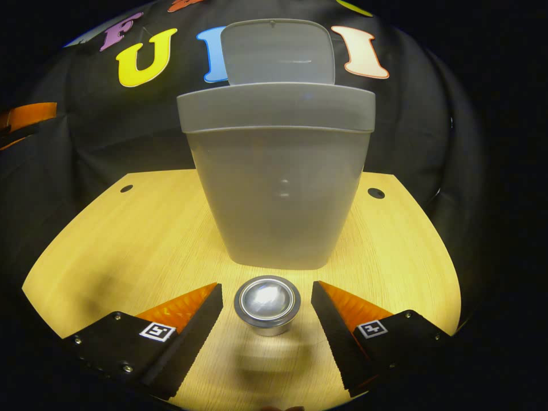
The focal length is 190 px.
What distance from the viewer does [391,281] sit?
25.6 centimetres

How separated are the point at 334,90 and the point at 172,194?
1.655 feet

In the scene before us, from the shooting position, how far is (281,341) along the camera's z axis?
187mm

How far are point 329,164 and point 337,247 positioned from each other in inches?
9.20

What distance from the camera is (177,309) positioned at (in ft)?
0.29

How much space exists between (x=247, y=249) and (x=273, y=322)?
5.74 inches

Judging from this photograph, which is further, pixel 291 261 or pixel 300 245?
pixel 291 261

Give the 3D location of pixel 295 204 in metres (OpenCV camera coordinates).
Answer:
(0.024, -0.002, 0.197)

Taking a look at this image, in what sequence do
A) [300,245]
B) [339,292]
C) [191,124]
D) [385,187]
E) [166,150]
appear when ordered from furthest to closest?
[166,150], [385,187], [300,245], [191,124], [339,292]

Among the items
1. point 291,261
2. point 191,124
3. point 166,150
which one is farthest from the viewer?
point 166,150

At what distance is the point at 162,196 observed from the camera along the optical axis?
469 millimetres

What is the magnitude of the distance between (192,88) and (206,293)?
0.66 metres

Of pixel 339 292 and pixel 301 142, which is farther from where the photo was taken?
pixel 301 142

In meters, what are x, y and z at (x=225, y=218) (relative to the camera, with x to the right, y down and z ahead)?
(-0.062, 0.019, 0.228)

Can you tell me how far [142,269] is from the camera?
0.27 meters

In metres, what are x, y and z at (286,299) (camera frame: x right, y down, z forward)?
(0.012, 0.099, 0.149)

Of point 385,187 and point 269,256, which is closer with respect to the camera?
point 269,256

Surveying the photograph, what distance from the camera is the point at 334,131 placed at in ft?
0.46

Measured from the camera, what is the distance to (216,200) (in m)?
0.21

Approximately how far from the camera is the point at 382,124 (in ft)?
1.63

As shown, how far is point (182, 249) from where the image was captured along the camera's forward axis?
321 mm

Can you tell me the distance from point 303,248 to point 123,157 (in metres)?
0.84

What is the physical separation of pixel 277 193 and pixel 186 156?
0.57 meters
